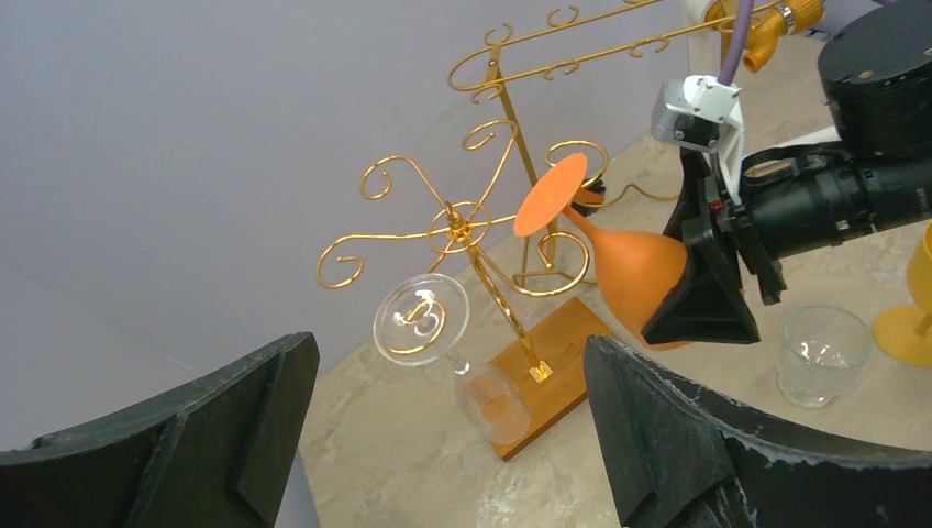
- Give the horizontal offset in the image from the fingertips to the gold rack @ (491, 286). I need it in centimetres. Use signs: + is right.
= 2.8
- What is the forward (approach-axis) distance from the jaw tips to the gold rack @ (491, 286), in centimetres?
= 23.2
